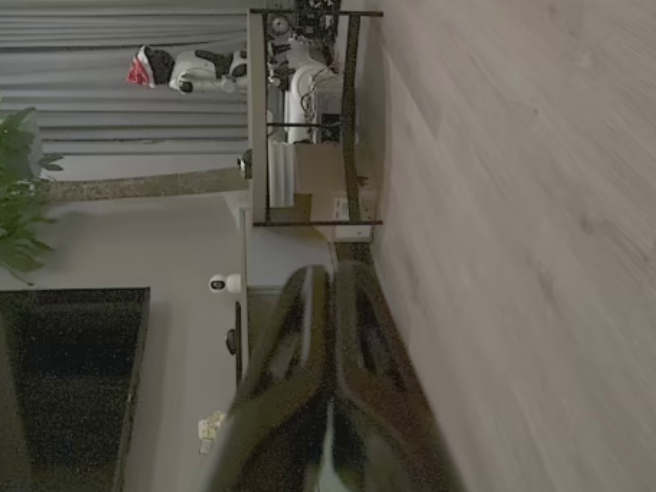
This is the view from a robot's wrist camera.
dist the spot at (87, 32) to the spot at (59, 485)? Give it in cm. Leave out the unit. 236.8
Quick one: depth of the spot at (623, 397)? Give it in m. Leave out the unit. 0.971
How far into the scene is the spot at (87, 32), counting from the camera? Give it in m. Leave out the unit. 3.624
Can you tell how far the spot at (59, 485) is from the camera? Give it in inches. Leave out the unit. 84.2
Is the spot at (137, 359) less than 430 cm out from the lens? Yes
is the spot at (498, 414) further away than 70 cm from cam Yes
